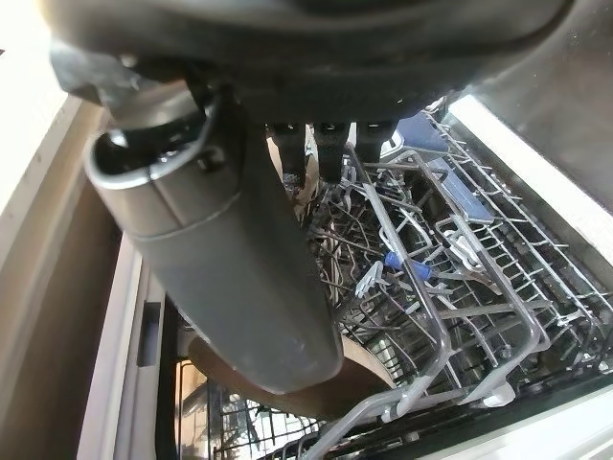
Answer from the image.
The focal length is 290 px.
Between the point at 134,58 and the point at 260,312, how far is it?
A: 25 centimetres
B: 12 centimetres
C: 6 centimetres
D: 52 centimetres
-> C: 6 centimetres
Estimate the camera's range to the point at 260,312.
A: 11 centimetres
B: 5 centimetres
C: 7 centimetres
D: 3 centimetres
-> C: 7 centimetres
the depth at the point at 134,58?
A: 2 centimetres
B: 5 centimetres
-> B: 5 centimetres
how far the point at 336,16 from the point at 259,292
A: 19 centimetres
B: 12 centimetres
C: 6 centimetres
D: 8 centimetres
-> C: 6 centimetres
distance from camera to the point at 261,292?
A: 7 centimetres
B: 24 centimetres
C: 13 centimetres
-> A: 7 centimetres
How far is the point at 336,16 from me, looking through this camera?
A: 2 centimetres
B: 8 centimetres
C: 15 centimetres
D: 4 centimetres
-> D: 4 centimetres
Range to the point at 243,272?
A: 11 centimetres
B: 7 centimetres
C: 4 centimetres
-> B: 7 centimetres
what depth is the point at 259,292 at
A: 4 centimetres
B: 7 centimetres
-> B: 7 centimetres
